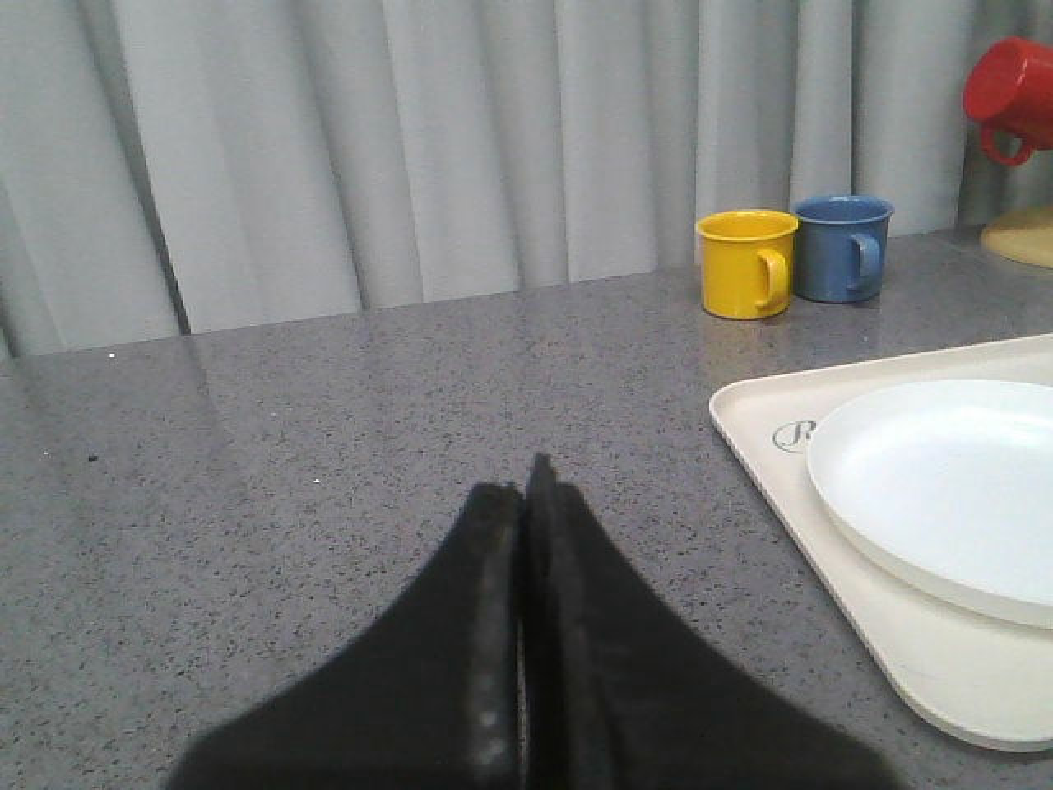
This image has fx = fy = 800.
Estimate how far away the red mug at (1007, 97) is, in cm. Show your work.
Physical size ≈ 10.1 cm
Endpoints: (1007, 38), (1007, 163)
Apparent size = 163 - 38 = 125 px
Depth = focal length · physical size / apparent size = 800 · 10.1 / 125 = 64.6 cm
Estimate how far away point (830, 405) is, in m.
0.491
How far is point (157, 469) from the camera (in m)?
0.507
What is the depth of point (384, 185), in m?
0.704
